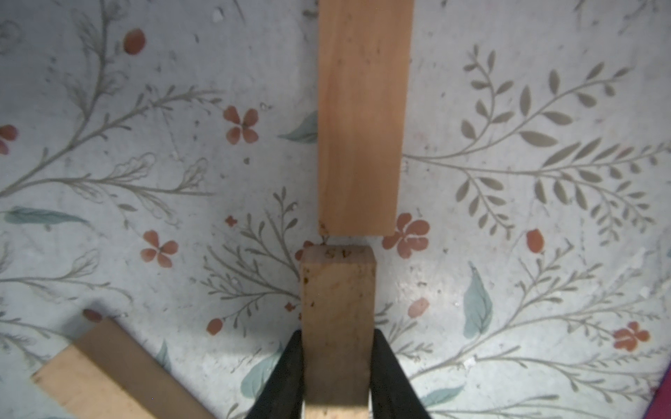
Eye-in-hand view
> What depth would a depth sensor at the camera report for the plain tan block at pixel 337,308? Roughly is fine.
8 cm
